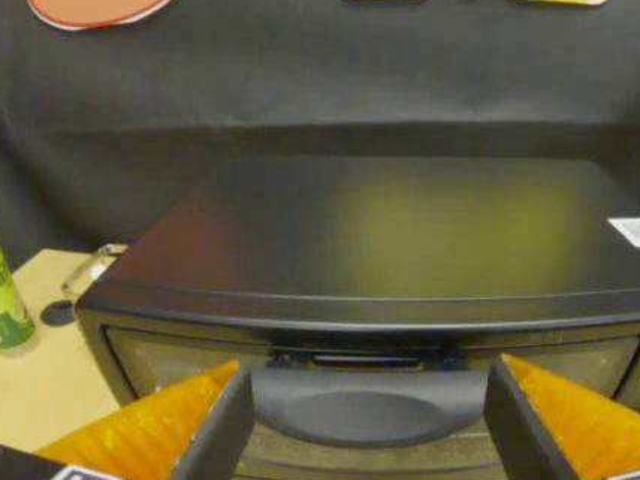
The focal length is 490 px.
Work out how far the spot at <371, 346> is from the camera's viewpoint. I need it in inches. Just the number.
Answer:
7.6
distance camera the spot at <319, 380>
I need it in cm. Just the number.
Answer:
18.6
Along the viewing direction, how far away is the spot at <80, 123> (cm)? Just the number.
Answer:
57.4
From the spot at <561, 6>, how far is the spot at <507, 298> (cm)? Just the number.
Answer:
48.8
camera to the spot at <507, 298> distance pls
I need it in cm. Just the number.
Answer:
19.6
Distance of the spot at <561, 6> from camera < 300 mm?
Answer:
no
